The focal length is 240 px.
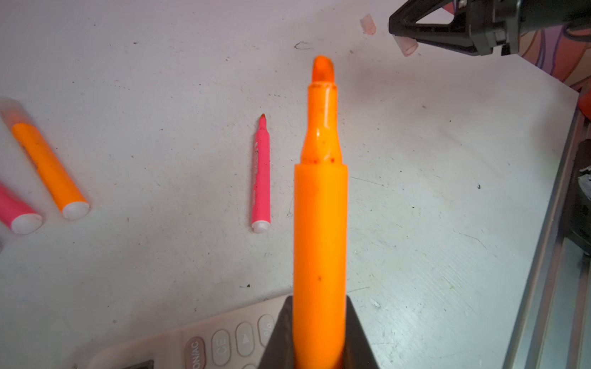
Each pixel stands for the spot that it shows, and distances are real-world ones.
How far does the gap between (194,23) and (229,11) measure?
0.197 feet

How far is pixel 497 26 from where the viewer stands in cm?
14.8

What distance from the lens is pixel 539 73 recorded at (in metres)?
0.409

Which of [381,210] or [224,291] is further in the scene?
[381,210]

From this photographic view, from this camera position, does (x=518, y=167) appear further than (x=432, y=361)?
Yes

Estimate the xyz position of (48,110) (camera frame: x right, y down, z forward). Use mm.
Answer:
(-229, -65, 243)

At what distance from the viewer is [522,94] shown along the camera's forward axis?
1.200ft

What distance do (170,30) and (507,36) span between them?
0.368m

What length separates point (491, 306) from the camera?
0.202 meters

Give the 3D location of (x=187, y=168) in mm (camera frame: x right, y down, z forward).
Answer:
(-99, -14, 231)

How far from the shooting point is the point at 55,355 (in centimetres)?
16.2

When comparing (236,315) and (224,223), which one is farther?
(224,223)

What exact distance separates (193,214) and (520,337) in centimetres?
29.5

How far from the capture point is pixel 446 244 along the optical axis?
8.85 inches

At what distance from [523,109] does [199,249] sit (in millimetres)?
489

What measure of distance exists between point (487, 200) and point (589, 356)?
14.3cm

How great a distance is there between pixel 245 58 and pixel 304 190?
30.5cm

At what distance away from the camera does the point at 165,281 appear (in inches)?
7.33

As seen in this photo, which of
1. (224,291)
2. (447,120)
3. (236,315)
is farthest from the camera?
(447,120)

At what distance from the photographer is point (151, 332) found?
0.562ft

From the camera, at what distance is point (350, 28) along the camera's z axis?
0.389 meters

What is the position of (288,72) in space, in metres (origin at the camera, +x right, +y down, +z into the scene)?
(-0.008, -0.138, 0.314)

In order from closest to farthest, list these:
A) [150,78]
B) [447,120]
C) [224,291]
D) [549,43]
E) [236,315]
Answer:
[236,315]
[224,291]
[150,78]
[447,120]
[549,43]
